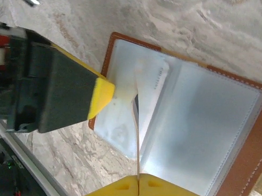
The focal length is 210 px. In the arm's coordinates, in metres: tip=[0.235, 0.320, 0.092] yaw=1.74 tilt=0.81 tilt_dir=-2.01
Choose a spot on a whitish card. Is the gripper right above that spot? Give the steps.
Whitish card: at (158, 81)
Spot straight below the gripper: (207, 153)
Gap right in the image ≈ -0.039 m
Gap up in the image ≈ 0.054 m
Image right, in the arm's axes = (cos(yaw), sin(yaw)) = (cos(1.74), sin(1.74)) = (-0.168, 0.986)
Image up, in the arm's axes = (-sin(yaw), cos(yaw)) = (-0.986, -0.168)
Move = gap right × image right + gap up × image up = -0.039 × (-0.168, 0.986) + 0.054 × (-0.986, -0.168) = (-0.047, -0.048) m
New position = tip + move = (0.235, 0.320) + (-0.047, -0.048) = (0.188, 0.272) m
Distance to move = √((-0.047)² + (-0.048)²) = 0.067 m
Lined up (within 0.02 m)? 0.067 ≥ 0.02, so no
